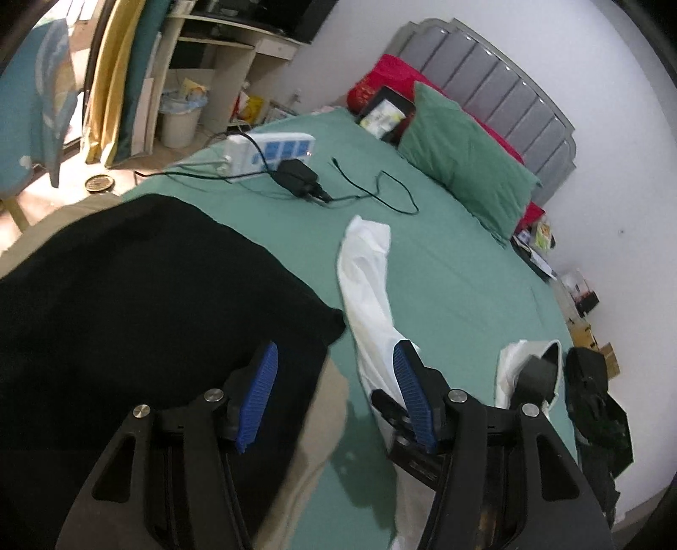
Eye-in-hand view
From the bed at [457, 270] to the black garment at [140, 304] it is 0.551 meters.
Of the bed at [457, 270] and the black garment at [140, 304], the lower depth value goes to the black garment.
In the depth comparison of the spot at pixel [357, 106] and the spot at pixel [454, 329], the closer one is the spot at pixel [454, 329].
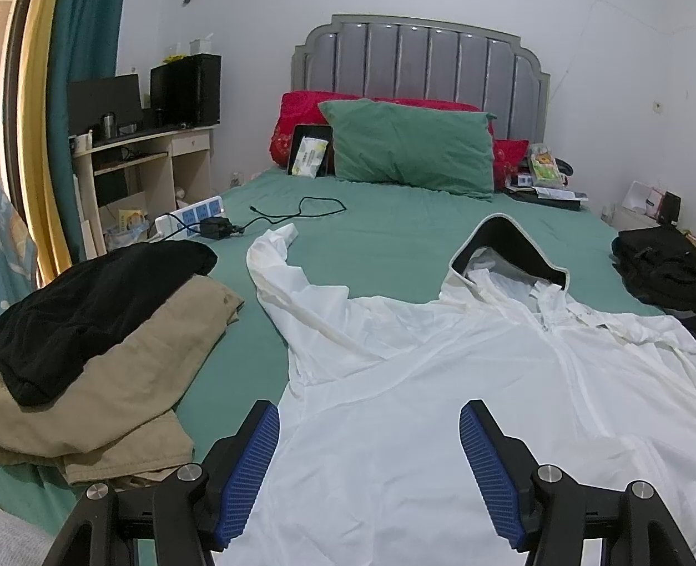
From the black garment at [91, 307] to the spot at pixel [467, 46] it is 1.957 meters.
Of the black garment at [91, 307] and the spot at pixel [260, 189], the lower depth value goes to the black garment at [91, 307].
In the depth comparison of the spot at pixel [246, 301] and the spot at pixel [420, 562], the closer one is the spot at pixel [420, 562].
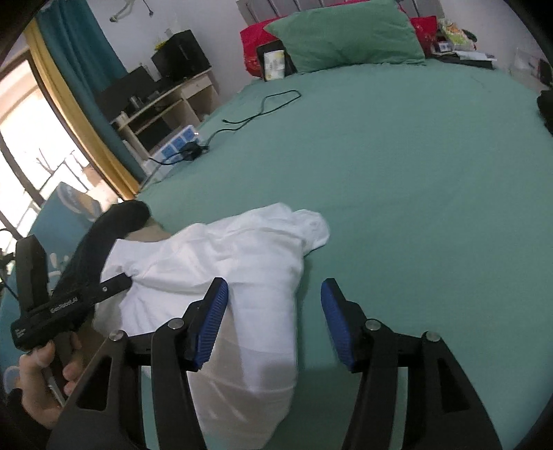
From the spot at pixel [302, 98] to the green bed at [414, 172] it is 0.431 meters.
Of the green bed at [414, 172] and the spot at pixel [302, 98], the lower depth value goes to the green bed at [414, 172].
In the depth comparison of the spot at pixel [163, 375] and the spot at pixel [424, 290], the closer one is the spot at pixel [163, 375].
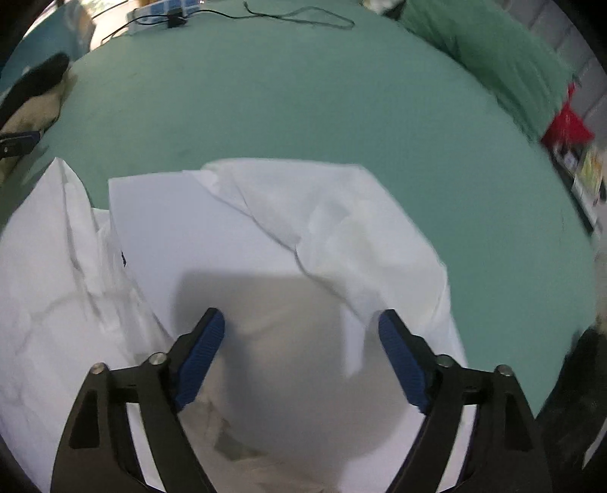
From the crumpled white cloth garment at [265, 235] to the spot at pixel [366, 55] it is 0.336 meters.
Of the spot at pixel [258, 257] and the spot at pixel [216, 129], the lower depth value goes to the spot at pixel [258, 257].
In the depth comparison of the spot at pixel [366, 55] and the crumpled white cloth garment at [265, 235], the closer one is the crumpled white cloth garment at [265, 235].
